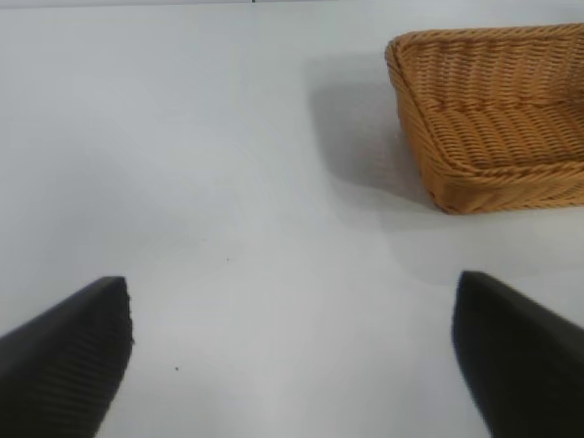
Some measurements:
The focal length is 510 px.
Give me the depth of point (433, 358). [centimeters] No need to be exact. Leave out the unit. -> 38
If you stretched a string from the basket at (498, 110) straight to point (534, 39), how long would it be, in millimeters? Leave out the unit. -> 77
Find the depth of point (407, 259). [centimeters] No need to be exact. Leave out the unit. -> 43
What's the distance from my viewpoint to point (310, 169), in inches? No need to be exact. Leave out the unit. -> 19
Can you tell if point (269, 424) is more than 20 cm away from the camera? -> yes
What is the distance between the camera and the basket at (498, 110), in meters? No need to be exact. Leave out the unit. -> 0.54
